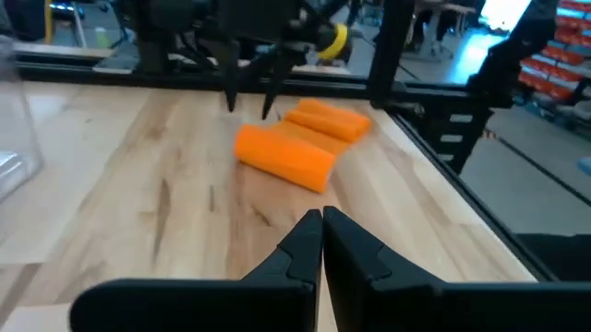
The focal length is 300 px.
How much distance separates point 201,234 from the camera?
0.234 metres

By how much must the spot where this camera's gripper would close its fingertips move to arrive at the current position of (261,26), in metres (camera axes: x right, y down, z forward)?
(-0.037, -0.126, 0.114)

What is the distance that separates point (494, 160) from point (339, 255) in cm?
248.6

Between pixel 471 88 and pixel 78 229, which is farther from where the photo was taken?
pixel 471 88

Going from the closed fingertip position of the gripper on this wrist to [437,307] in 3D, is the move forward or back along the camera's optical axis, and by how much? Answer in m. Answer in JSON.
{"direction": "back", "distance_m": 0.073}

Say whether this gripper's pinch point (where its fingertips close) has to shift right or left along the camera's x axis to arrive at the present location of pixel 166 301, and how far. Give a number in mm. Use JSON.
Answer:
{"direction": "left", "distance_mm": 25}

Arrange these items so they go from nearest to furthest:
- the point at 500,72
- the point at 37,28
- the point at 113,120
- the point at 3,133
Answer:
the point at 3,133 < the point at 113,120 < the point at 500,72 < the point at 37,28

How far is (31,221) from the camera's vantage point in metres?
0.224

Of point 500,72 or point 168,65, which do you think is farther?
point 500,72

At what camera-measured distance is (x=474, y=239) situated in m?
0.266

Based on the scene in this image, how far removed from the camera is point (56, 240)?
0.213 m

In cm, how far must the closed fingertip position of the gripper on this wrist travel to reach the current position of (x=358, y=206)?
18.4

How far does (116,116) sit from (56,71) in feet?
0.495

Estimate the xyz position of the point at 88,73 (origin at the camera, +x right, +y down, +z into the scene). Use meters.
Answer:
(-0.302, -0.138, 0.427)

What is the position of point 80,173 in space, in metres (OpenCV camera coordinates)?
(-0.201, 0.005, 0.275)

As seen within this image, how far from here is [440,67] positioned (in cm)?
397.3

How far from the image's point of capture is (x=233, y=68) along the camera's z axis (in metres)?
0.297

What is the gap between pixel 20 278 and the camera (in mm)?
188

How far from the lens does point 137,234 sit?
226 millimetres

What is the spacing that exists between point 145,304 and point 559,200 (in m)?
2.402

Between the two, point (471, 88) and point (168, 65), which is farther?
point (471, 88)

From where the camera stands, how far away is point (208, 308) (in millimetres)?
34

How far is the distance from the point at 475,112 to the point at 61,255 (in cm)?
62.7

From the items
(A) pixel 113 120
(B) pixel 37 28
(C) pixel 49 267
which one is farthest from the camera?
(B) pixel 37 28

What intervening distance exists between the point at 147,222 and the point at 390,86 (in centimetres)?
42.4

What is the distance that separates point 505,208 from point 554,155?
111.9cm

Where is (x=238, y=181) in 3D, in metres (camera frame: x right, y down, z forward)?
(-0.058, 0.012, 0.295)
